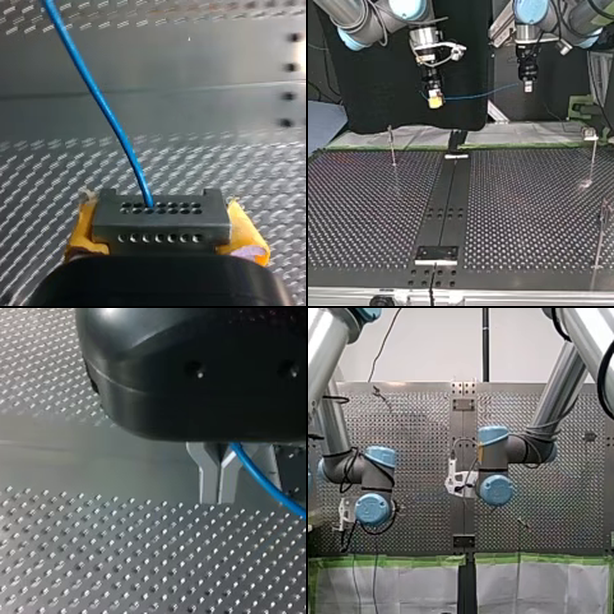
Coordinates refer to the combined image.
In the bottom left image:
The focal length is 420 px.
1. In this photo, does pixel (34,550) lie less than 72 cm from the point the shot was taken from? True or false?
True
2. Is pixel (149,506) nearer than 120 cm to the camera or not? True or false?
True
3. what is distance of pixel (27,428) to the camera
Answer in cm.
56.4 cm
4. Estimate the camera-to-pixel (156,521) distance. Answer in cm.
49.9 cm
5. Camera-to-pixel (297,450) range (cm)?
60.1 cm
